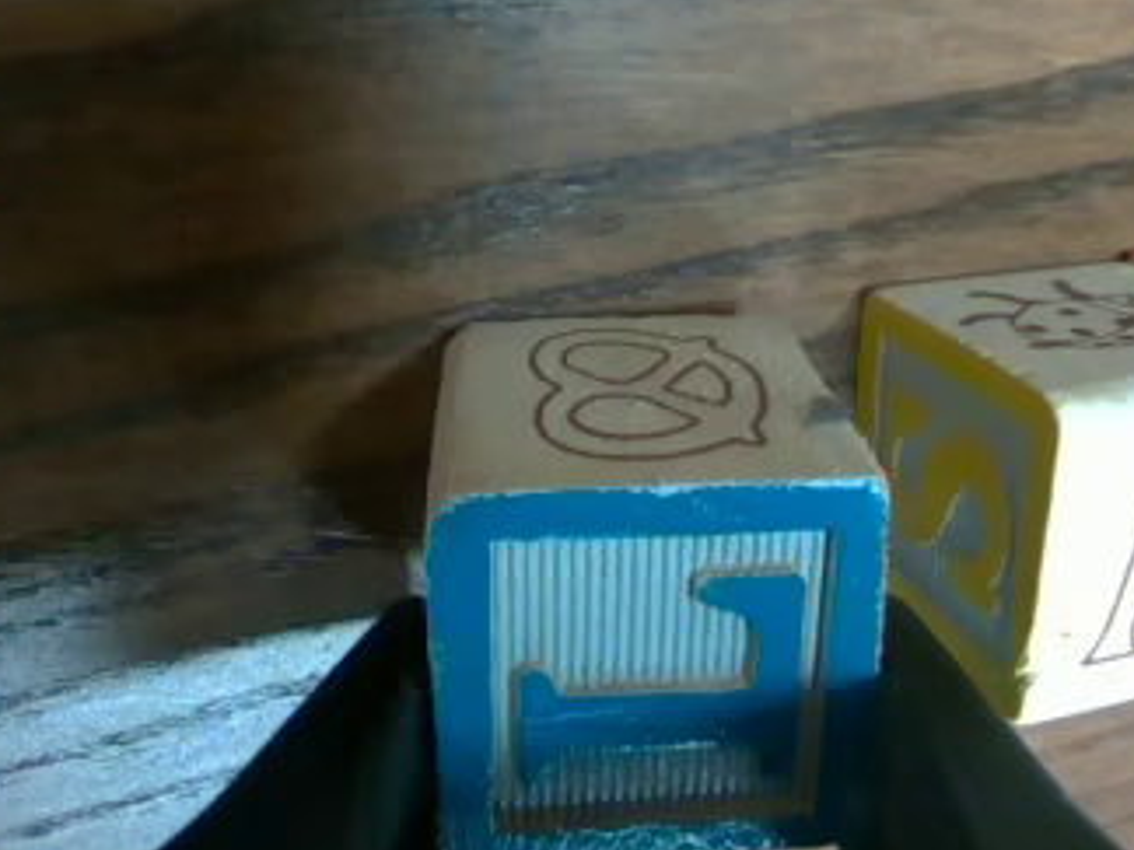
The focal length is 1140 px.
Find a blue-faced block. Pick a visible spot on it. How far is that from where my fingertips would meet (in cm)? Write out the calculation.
Where the fingertips would meet: at (617, 660), depth: about 9.5 cm
Blue-faced block: at (659, 494), depth: about 7.2 cm
Ahead = object depth - fingertip depth = 7.2 - 9.5 = -2.3 cm
Right of the fingertips: about 0.3 cm
Down from the fingertips: about -1.9 cm
Total distance = sqrt(ahead^2 + right^2 + down^2) = sqrt((-2.3)^2 + 0.3^2 + (-1.9)^2) = 3.0 cm
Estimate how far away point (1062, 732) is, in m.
0.138
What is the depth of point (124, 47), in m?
0.084
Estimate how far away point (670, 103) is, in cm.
9.9
